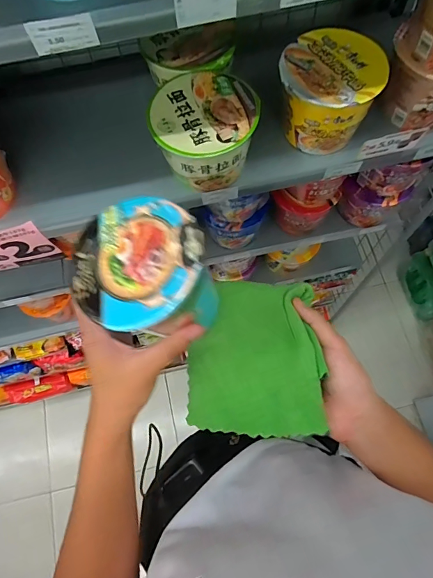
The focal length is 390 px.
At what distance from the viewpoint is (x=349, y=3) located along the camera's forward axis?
2.303ft

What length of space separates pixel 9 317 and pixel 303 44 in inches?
37.81

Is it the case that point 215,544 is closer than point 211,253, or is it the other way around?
point 215,544

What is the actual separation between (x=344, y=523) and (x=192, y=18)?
1.385ft

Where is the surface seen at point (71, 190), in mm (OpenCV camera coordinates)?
(-293, -199, 788)

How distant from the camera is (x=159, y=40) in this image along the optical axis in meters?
0.542

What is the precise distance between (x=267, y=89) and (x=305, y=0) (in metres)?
0.249

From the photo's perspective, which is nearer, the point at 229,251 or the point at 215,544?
the point at 215,544

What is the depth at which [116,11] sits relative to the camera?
1.056ft

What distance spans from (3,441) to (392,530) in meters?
1.718

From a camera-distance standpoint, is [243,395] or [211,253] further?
[211,253]

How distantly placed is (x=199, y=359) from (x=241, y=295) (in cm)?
8.4

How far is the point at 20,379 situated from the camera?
49.22 inches

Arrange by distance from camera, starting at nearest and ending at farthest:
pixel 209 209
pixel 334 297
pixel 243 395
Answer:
1. pixel 243 395
2. pixel 209 209
3. pixel 334 297

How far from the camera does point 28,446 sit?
1.598 m

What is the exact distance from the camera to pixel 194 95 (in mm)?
507

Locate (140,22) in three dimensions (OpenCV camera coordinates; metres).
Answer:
(-0.065, -0.227, 0.333)

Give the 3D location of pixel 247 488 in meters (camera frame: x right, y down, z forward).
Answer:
(0.032, 0.206, 0.404)

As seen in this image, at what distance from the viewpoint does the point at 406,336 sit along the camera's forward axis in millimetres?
1636

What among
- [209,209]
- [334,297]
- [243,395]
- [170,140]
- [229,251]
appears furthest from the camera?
[334,297]

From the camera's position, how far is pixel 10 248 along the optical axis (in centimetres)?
57.4

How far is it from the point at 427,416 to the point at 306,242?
1018 mm

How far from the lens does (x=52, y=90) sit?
2.276ft
